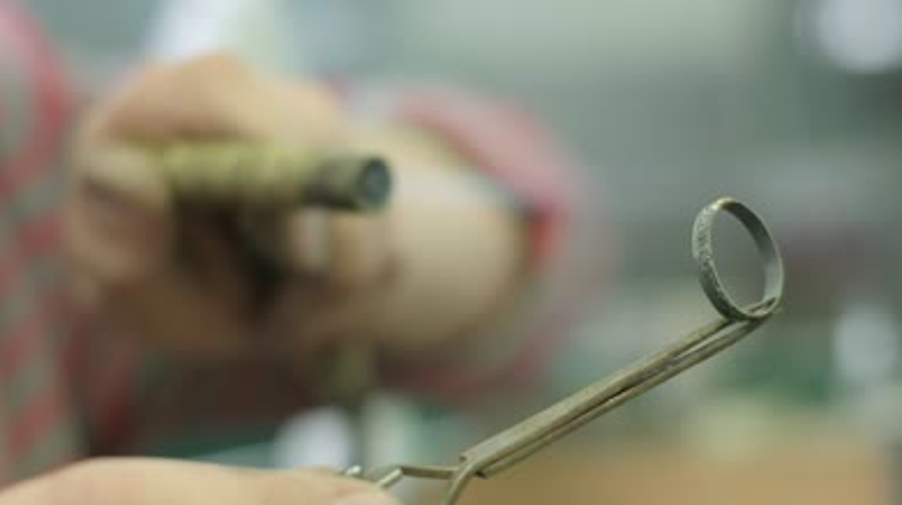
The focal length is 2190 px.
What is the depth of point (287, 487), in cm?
39.0
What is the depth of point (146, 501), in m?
0.380
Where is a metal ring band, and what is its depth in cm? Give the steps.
Pixel: (711, 273)
Edge pixels: (713, 204), (760, 319)
Span in the image = sqrt((760 - 713)**2 + (319 - 204)**2) = 124 px
Actual span ~ 2.1 cm
Distance = focal length * actual span / span in the image = 2190 * 2.1 / 124 = 37.1 cm
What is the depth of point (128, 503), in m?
0.380
